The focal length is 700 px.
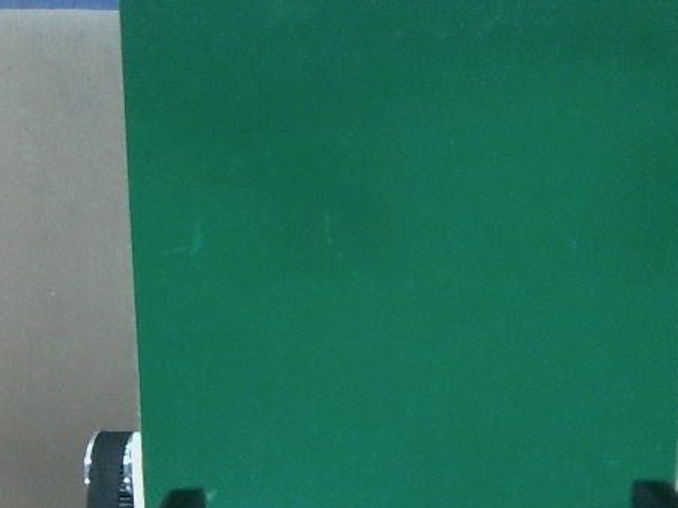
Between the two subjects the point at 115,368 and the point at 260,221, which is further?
the point at 115,368

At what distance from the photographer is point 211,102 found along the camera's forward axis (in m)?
0.179

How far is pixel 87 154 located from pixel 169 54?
0.302ft

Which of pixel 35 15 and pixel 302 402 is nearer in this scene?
pixel 302 402

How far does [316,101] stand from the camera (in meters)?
0.179

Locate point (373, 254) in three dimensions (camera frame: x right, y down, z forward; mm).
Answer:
(9, 0, 185)

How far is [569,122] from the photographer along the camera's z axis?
0.179 m

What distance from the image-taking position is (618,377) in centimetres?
18.8

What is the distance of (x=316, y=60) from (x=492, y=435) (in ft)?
0.364

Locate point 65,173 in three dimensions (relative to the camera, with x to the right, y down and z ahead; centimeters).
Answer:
(-9.9, -2.9, 25.6)

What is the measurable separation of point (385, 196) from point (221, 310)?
0.053 metres

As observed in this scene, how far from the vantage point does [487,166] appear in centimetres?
18.1

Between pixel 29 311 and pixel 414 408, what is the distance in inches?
6.11

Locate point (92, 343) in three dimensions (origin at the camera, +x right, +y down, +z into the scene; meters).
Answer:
(-0.092, 0.033, 0.265)

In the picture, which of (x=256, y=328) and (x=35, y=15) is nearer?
(x=256, y=328)

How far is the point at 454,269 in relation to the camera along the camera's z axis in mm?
185

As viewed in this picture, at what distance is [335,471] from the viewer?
0.637 feet

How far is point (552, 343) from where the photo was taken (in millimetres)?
187

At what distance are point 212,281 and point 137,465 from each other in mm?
57

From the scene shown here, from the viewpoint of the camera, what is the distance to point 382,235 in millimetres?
184
